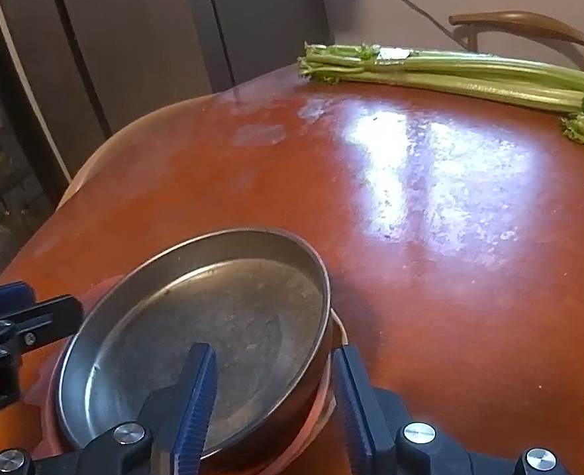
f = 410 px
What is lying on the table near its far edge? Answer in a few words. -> A bunch of celery
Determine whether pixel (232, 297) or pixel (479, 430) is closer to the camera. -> pixel (479, 430)
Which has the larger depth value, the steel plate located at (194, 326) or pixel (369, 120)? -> pixel (369, 120)
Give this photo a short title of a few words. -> Gripper above a round metal pan
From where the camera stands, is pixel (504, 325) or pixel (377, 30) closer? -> pixel (504, 325)
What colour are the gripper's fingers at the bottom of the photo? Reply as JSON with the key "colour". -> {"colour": "black"}
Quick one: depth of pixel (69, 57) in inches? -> 40.1
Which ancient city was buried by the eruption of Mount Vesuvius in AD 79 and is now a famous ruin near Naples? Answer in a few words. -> Pompeii
